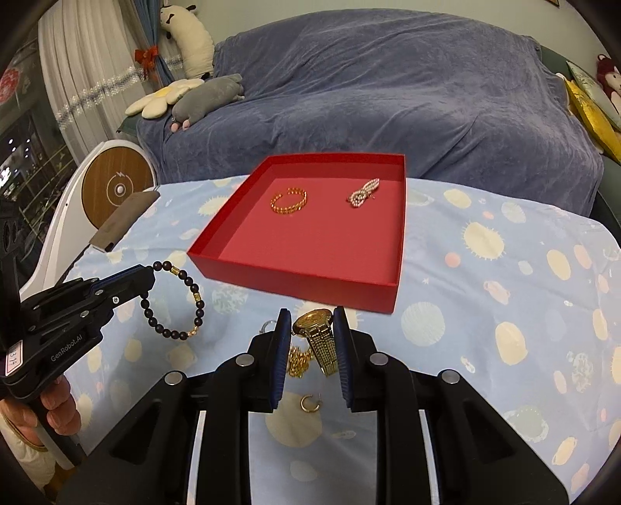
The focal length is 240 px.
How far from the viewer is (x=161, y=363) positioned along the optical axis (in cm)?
21.9

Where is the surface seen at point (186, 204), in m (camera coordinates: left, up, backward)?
(0.257, 0.098, -0.442)

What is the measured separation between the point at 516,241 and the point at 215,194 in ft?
1.73

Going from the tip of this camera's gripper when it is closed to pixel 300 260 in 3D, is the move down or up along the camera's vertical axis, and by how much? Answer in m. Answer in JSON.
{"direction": "up", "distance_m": 0.026}

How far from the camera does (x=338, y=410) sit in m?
0.17

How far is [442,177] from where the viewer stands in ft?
2.23

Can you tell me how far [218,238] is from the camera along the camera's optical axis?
0.32 meters

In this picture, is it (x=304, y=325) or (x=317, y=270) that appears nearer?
(x=304, y=325)

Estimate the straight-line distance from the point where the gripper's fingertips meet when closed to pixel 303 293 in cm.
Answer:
11.0

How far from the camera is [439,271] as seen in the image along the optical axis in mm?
241

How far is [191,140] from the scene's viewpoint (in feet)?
3.06

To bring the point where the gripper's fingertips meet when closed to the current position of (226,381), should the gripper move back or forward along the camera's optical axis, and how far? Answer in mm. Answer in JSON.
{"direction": "back", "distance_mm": 65}

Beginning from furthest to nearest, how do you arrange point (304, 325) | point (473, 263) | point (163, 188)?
point (163, 188), point (473, 263), point (304, 325)

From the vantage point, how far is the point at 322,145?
774mm

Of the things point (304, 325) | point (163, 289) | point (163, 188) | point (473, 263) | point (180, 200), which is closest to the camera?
point (304, 325)

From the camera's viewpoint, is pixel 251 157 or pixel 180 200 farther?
pixel 251 157

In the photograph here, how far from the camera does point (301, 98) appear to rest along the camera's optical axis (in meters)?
0.89

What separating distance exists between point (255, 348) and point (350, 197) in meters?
0.29

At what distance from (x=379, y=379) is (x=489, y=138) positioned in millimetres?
840

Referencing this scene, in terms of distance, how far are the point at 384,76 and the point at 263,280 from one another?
1070 millimetres

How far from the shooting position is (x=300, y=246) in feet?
1.00

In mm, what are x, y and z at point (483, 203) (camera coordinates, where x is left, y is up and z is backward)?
(-275, 77, -302)

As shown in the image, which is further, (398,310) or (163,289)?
(163,289)

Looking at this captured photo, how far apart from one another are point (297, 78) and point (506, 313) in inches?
50.06

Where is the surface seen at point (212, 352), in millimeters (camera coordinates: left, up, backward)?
(106, -107, -225)

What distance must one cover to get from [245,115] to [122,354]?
945 mm

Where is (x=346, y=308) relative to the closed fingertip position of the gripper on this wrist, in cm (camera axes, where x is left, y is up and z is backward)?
(-3.5, -2.1, -10.8)
